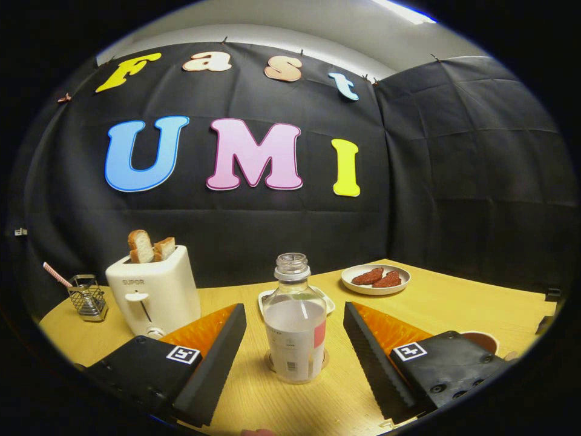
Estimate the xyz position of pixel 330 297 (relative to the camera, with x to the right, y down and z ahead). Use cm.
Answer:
(9.6, 22.1, 44.4)

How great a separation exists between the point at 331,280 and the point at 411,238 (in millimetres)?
673

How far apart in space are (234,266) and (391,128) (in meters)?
1.236

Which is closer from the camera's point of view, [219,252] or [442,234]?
[219,252]

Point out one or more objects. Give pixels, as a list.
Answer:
- cup (482, 340)
- round coaster (270, 363)

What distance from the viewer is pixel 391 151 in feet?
3.363

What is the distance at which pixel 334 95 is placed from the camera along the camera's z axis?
85.3 cm

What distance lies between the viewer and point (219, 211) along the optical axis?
0.588 metres

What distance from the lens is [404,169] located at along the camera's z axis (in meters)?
0.979

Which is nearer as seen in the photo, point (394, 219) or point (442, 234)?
point (442, 234)

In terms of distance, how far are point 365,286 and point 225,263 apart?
1.381 feet

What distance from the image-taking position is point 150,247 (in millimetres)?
299

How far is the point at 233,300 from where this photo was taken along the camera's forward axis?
42.2cm

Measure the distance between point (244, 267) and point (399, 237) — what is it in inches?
33.74

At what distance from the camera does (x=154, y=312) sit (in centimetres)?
18.7

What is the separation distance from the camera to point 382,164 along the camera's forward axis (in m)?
1.004

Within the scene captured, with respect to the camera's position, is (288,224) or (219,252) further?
(288,224)

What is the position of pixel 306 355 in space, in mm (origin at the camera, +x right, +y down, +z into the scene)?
(15, 165, 159)
